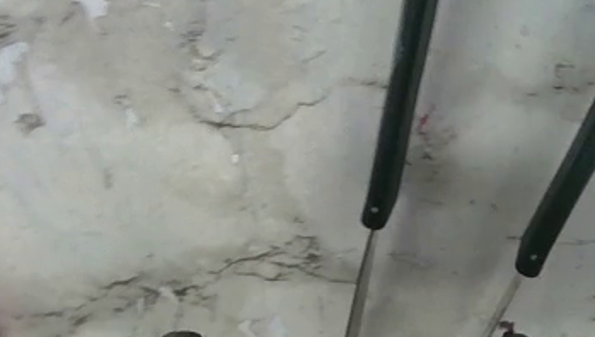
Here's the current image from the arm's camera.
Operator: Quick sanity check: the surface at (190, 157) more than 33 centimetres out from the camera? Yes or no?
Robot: No
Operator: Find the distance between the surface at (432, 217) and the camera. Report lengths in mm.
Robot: Roughly 180 millimetres
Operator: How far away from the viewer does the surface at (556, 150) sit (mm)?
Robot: Roughly 167 millimetres
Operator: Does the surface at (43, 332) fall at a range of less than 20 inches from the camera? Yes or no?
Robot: Yes
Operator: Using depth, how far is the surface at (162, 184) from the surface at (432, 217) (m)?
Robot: Roughly 0.071 metres
